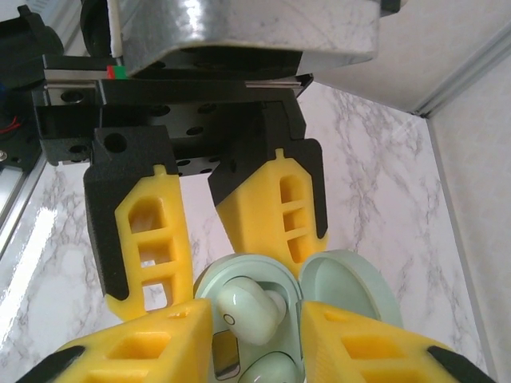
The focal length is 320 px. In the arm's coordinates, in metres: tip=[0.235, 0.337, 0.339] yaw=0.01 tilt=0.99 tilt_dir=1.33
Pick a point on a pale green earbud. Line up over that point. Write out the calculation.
Pale green earbud: at (252, 311)
Spot straight below the gripper: (256, 313)
Gap right in the image ≈ -0.002 m
Gap up in the image ≈ 0.001 m
Image right, in the arm's axes = (cos(yaw), sin(yaw)) = (cos(0.01), sin(0.01)) = (1.000, 0.010)
Image up, in the arm's axes = (-sin(yaw), cos(yaw)) = (-0.010, 1.000)
Move = gap right × image right + gap up × image up = -0.002 × (1.000, 0.010) + 0.001 × (-0.010, 1.000) = (-0.002, 0.001) m
Goal = tip + move = (0.235, 0.337) + (-0.002, 0.001) = (0.233, 0.338) m
Distance to move = √((-0.002)² + 0.001²) = 0.002 m
Lined up already (within 0.02 m)? 0.002 < 0.02, so yes
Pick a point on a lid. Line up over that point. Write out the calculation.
Lid: at (338, 278)
Spot straight below the gripper: (256, 313)
Gap right in the image ≈ 0.025 m
Gap up in the image ≈ 0.011 m
Image right, in the arm's axes = (cos(yaw), sin(yaw)) = (cos(0.01), sin(0.01)) = (1.000, 0.010)
Image up, in the arm's axes = (-sin(yaw), cos(yaw)) = (-0.010, 1.000)
Move = gap right × image right + gap up × image up = 0.025 × (1.000, 0.010) + 0.011 × (-0.010, 1.000) = (0.025, 0.011) m
Goal = tip + move = (0.235, 0.337) + (0.025, 0.011) = (0.260, 0.348) m
Distance to move = √(0.025² + 0.011²) = 0.027 m
Lined up already (within 0.02 m)? 0.027 ≥ 0.02, so no
